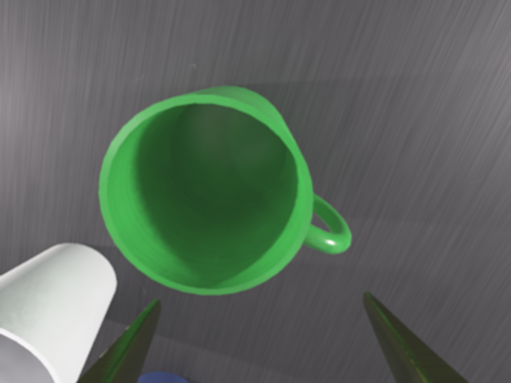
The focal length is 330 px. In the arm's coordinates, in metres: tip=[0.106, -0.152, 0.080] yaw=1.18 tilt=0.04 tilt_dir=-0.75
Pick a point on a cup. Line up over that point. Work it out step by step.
Cup: at (52, 313)
Going straight down, the gripper lands at: (261, 276)
Offset right in the image ≈ -0.118 m
Offset up in the image ≈ -0.039 m
Image right, in the arm's axes = (cos(yaw), sin(yaw)) = (cos(1.18), sin(1.18)) = (0.381, 0.925)
Image up, in the arm's axes = (-sin(yaw), cos(yaw)) = (-0.925, 0.381)
Move = offset right × image right + offset up × image up = -0.118 × (0.381, 0.925) + (-0.039) × (-0.925, 0.381) = (-0.009, -0.124) m
Goal = tip + move = (0.106, -0.152) + (-0.009, -0.124) = (0.097, -0.276) m
Distance to move = √((-0.009)² + (-0.124)²) = 0.124 m
Lined up already (within 0.02 m)? 0.124 ≥ 0.02, so no
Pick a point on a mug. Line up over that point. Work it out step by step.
Mug: at (213, 192)
Going straight down, the gripper lands at: (261, 276)
Offset right in the image ≈ -0.034 m
Offset up in the image ≈ 0.004 m
Image right, in the arm's axes = (cos(yaw), sin(yaw)) = (cos(1.18), sin(1.18)) = (0.381, 0.925)
Image up, in the arm's axes = (-sin(yaw), cos(yaw)) = (-0.925, 0.381)
Move = offset right × image right + offset up × image up = -0.034 × (0.381, 0.925) + 0.004 × (-0.925, 0.381) = (-0.017, -0.030) m
Goal = tip + move = (0.106, -0.152) + (-0.017, -0.030) = (0.089, -0.182) m
Distance to move = √((-0.017)² + (-0.030)²) = 0.034 m
Lined up already (within 0.02 m)? 0.034 ≥ 0.02, so no
